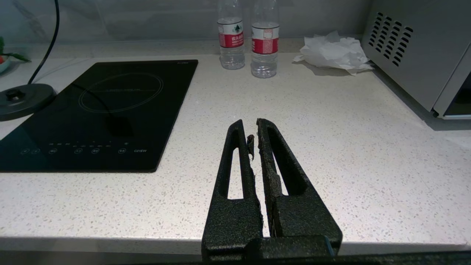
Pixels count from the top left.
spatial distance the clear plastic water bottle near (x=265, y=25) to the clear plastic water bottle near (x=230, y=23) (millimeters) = 93
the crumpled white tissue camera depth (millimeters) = 598
